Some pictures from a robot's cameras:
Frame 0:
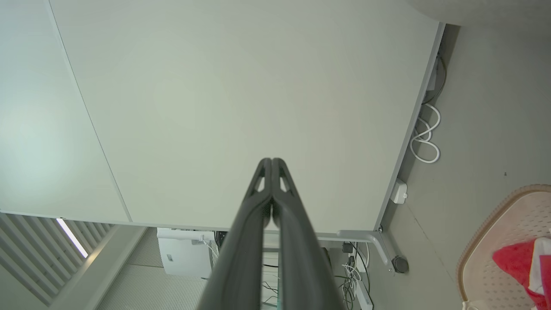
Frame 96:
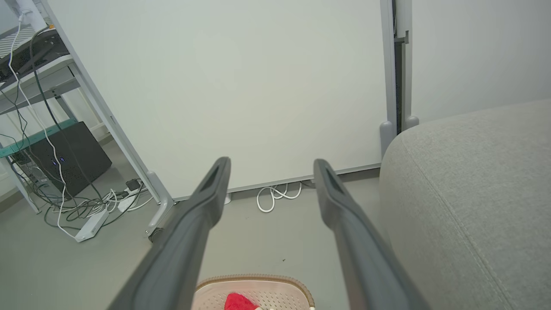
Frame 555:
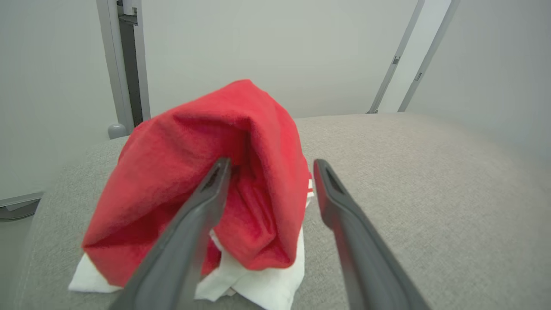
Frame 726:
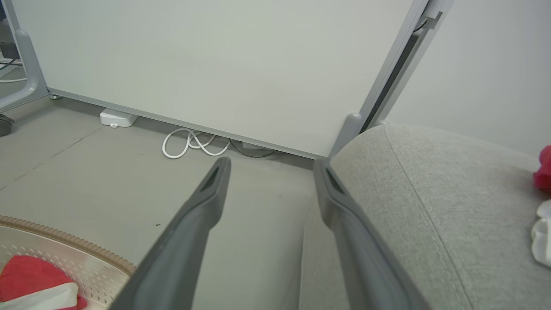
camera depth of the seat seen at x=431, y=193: 0.176 m
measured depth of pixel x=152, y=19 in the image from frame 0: 0.588 m
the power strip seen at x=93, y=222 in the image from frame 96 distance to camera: 1.099 m
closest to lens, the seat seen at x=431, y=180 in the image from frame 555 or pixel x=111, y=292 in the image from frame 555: pixel x=111, y=292 in the image from frame 555
